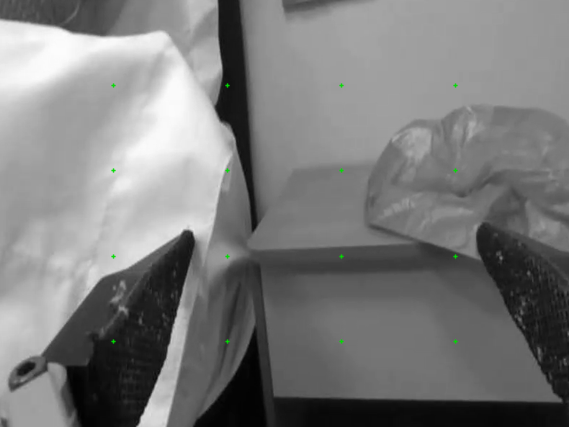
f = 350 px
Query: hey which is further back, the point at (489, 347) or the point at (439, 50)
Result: the point at (439, 50)
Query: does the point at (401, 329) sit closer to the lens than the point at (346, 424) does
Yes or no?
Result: yes
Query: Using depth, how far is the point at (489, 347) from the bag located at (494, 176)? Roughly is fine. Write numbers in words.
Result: fifteen centimetres
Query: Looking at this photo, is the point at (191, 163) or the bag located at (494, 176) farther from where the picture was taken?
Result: the bag located at (494, 176)
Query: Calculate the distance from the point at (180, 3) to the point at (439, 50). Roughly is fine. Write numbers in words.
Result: forty-six centimetres
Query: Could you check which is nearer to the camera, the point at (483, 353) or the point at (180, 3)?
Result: the point at (483, 353)
